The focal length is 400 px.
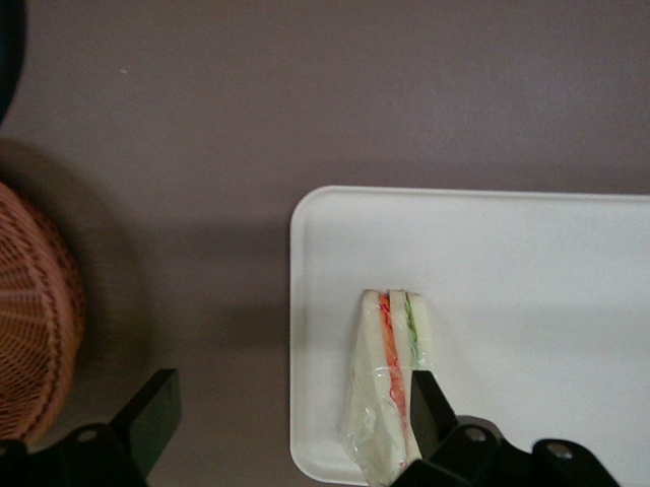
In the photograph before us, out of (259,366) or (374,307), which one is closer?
(374,307)

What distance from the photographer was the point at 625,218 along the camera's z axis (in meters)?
0.296

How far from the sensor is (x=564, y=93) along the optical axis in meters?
0.283

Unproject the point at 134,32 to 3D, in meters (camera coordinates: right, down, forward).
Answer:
(-0.149, -0.167, 0.302)

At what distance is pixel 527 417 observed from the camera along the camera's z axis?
0.336 meters

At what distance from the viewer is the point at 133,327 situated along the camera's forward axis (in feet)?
1.162

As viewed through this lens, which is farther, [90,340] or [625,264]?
[90,340]

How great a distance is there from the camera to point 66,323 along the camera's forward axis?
0.961 feet

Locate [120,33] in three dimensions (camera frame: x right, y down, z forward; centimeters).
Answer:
(-16.1, -16.7, 30.3)

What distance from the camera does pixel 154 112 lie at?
12.33 inches

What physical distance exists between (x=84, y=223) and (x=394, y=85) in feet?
0.924

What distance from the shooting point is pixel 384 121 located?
0.299 metres

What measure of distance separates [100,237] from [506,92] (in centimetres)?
34.8

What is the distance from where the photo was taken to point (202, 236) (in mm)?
331

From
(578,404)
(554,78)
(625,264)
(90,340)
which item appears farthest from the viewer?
(90,340)

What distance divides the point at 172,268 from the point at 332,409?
0.188 m

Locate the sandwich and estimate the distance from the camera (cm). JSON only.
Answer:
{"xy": [390, 391], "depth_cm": 27.3}

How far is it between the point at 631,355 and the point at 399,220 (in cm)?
21.8
